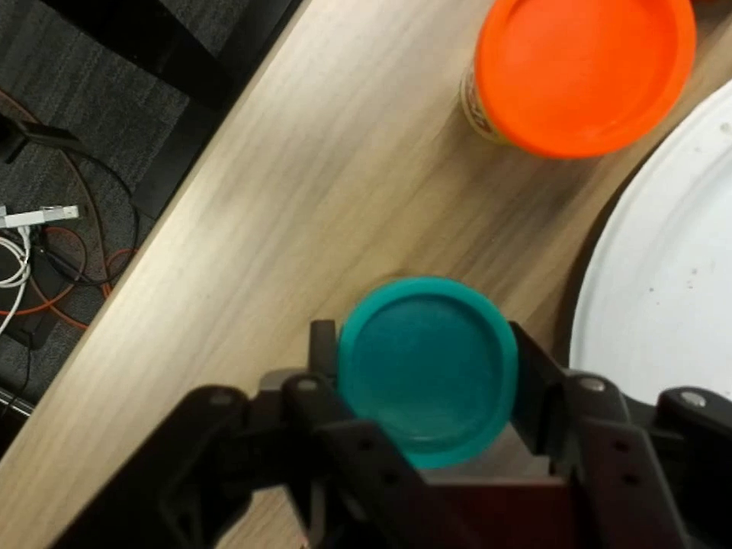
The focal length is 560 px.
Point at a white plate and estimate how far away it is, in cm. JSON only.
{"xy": [688, 298], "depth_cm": 19.9}
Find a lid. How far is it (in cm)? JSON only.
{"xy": [428, 349], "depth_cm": 15.3}
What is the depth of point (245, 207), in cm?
20.1
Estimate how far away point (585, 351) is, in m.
0.186
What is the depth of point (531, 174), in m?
0.195
